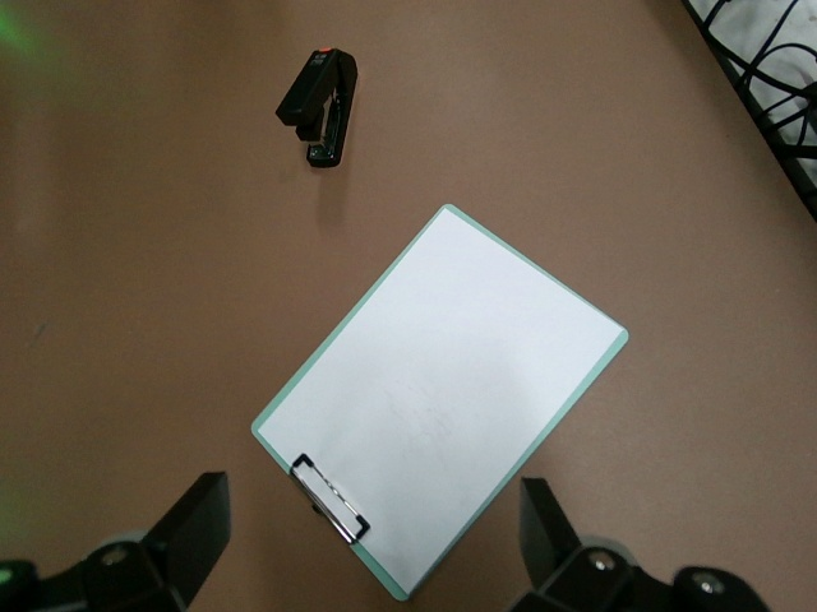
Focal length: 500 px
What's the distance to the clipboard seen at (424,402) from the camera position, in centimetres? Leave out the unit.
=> 46.2
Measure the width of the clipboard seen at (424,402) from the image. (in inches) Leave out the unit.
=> 12.0
